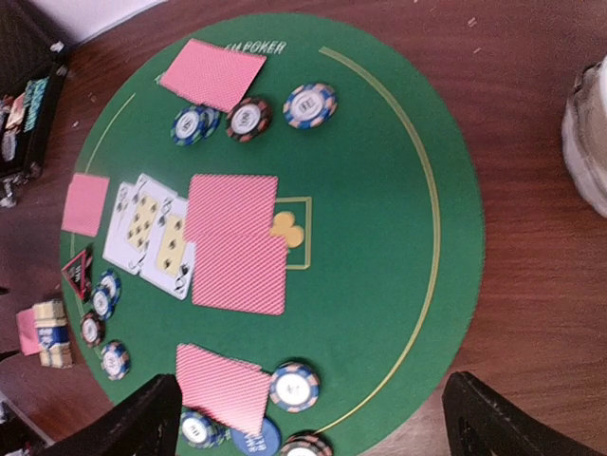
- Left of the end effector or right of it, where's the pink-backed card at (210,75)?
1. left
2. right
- 1.
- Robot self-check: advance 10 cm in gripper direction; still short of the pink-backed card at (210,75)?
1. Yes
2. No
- 1.
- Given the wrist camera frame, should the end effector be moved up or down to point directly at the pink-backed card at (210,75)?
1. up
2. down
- 1.
